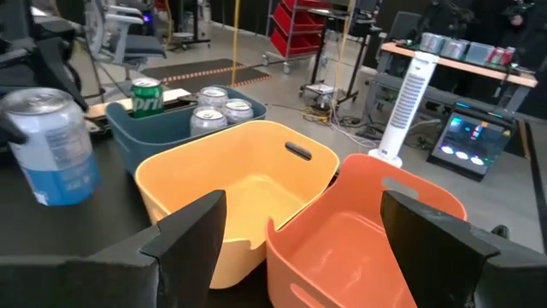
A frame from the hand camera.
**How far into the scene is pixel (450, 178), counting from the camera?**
Approximately 2.22 m

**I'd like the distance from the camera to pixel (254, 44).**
Approximately 5.16 m

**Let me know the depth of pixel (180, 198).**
Approximately 0.44 m

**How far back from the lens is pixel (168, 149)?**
Approximately 0.41 m

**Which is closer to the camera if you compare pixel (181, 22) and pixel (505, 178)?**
Pixel (505, 178)

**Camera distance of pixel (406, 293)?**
Approximately 0.38 m

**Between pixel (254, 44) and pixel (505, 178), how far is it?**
Approximately 4.32 m

